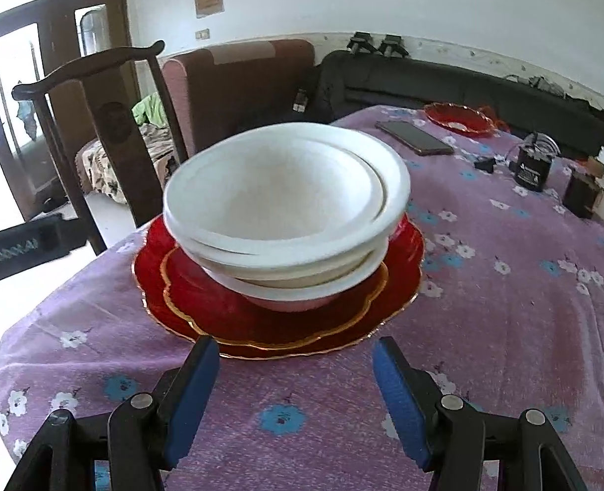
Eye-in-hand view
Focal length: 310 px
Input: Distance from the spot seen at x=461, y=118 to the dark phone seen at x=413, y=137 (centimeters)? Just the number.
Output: 23.4
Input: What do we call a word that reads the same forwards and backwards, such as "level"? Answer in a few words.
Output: A palindrome
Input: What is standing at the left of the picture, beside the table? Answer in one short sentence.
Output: It is a dark wooden chair.
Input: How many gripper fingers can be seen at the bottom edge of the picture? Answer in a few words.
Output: Two fingers
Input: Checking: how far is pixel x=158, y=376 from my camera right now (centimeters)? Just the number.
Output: 16.1
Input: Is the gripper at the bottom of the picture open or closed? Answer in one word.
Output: Open
